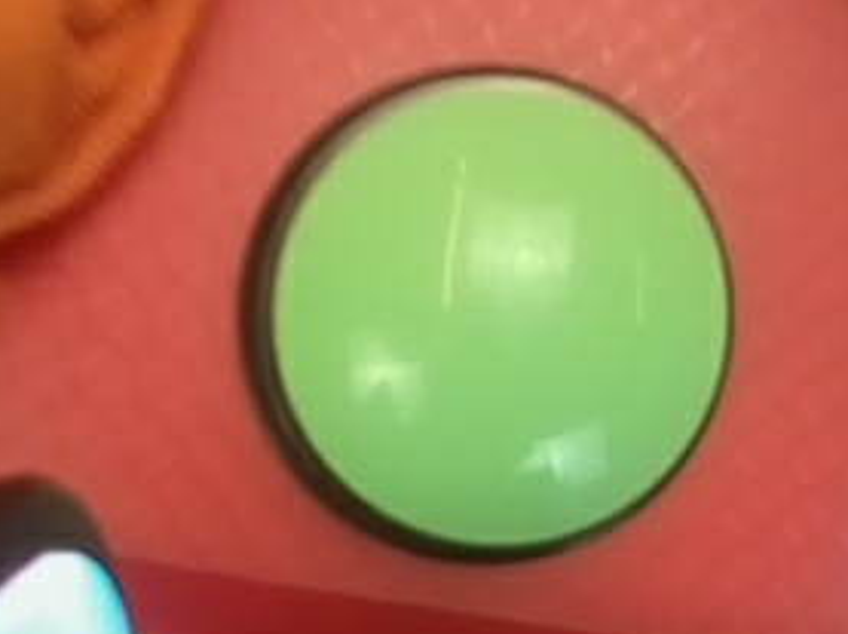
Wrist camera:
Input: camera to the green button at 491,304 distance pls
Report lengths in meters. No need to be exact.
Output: That's 0.15m.
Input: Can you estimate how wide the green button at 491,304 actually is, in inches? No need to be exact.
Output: Around 3in, I'd say.
